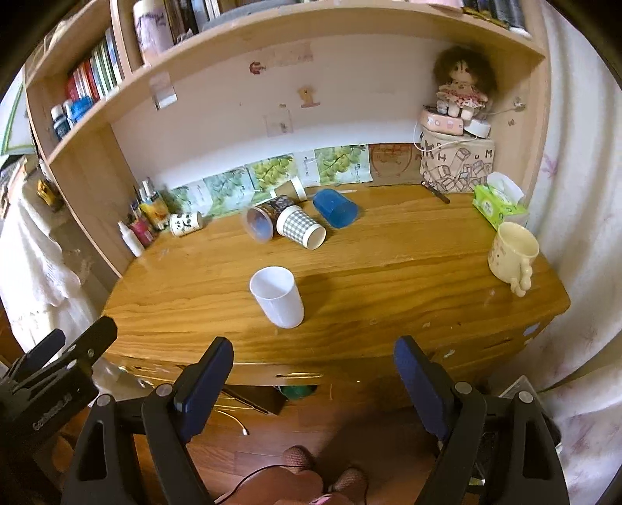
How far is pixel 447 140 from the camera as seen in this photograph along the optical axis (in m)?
0.452

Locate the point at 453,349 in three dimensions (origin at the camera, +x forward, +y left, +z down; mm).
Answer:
(319, -218, 117)

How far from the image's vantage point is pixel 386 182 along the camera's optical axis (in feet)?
2.074

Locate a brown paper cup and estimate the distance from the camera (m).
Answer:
[290, 190], 0.579 m

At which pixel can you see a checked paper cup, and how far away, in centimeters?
(301, 229), 45.7 centimeters

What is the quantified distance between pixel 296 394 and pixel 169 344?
67.6 centimetres

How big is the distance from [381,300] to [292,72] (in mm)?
586

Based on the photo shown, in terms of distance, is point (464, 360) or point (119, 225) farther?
point (119, 225)

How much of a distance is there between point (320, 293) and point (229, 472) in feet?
3.295

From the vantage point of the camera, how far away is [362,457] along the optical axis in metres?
0.745

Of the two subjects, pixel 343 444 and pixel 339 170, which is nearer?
pixel 339 170

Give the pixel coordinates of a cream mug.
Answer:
[511, 255]

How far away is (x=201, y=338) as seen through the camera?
15.22 inches

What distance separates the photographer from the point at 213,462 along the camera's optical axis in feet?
2.576

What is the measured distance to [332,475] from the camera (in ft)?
2.333

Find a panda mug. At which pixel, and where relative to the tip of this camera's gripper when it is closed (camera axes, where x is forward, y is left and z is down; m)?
[186, 223], offset (0.471, 0.366, -0.180)

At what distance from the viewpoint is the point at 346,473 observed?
0.660 metres

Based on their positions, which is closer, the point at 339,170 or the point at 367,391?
the point at 339,170

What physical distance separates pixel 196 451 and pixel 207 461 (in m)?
0.078

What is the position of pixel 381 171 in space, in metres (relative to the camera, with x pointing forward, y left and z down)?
(0.666, -0.204, -0.314)

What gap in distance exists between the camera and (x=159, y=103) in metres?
0.457

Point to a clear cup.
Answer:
(259,225)

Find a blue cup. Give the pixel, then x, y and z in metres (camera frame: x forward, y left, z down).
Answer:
(335, 208), at (0.484, -0.043, -0.137)
